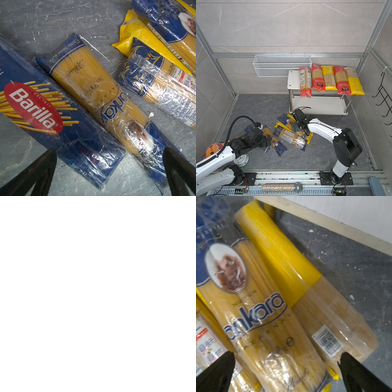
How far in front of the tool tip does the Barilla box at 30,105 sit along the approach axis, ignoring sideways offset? 0.053 metres
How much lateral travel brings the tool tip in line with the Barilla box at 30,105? 0.096 metres to the left
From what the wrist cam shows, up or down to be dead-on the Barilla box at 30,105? up
